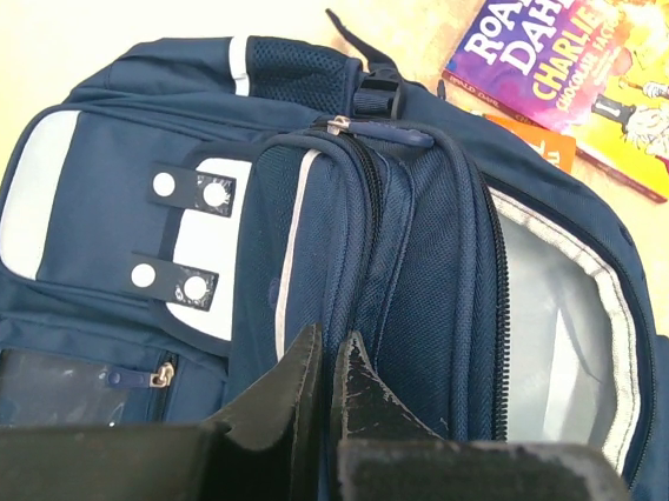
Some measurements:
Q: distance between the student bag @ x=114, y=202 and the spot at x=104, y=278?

5 cm

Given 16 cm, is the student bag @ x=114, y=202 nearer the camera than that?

No

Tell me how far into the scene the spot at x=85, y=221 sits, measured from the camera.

30 cm

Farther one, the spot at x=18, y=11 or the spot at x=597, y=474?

The spot at x=18, y=11

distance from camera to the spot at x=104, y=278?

29 cm

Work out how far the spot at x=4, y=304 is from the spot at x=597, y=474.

37 cm

